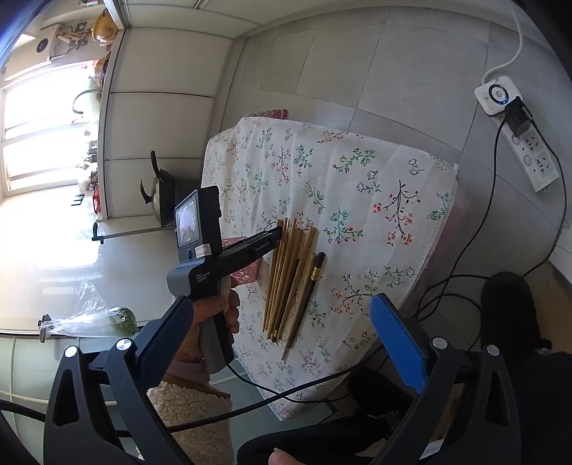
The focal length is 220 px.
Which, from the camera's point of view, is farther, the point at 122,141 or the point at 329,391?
the point at 122,141

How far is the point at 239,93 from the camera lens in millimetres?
1013

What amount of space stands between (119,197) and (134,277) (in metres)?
0.59

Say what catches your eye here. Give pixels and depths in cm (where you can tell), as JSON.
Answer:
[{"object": "table", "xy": [375, 215], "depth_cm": 20.8}, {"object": "chopsticks", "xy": [290, 275], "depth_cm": 33.6}, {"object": "white power strip", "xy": [529, 157]}, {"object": "dark stand", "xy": [186, 188], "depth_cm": 110.4}]

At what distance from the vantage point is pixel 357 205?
22.5 centimetres

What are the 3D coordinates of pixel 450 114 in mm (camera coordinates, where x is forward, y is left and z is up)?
(292, -336, 243)

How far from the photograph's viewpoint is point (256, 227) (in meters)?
0.41

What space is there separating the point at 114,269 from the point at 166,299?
0.34 m

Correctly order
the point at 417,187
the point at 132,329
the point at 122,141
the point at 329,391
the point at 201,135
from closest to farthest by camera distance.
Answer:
the point at 417,187
the point at 329,391
the point at 132,329
the point at 122,141
the point at 201,135

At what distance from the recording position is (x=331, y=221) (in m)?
0.26

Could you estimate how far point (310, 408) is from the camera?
0.37m

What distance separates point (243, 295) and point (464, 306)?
497mm

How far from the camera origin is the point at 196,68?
0.90m

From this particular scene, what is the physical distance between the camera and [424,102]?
1.087 ft

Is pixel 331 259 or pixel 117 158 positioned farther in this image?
pixel 117 158

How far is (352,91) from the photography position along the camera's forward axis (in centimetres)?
47.8

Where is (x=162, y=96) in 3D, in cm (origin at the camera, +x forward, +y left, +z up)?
(90.5, 66.4, 77.9)

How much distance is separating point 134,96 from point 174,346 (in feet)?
4.34
